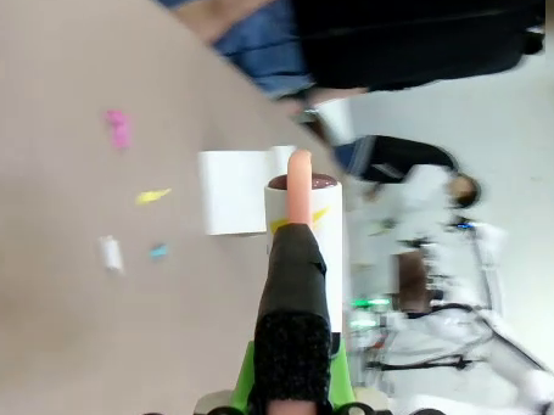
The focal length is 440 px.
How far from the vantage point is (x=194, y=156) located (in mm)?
507

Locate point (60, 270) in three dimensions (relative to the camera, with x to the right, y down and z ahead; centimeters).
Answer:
(-15.5, 4.5, 29.0)

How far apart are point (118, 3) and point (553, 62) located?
4.406 metres

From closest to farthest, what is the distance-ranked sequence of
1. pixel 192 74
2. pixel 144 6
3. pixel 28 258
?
1. pixel 28 258
2. pixel 144 6
3. pixel 192 74

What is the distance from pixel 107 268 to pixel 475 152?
417.6cm

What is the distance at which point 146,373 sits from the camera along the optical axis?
0.368 m

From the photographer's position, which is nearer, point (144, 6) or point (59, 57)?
point (59, 57)

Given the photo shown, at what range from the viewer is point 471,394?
337.7 cm

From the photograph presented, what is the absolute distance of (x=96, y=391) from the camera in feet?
0.994

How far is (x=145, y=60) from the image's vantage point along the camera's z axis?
1.410 ft

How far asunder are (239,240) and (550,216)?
156.26 inches

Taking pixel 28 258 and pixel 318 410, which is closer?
pixel 318 410

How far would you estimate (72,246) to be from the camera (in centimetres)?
30.5

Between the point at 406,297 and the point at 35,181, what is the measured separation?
997 millimetres

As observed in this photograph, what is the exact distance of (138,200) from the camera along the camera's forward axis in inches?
15.54

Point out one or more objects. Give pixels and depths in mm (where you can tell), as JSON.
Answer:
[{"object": "table", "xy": [27, 324], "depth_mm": 252}, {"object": "scraps", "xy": [117, 129], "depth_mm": 372}, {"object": "lint roller", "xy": [303, 216]}]

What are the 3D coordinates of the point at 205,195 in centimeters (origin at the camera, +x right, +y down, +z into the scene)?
(-8.5, -1.5, 52.1)

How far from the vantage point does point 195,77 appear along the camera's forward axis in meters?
0.536
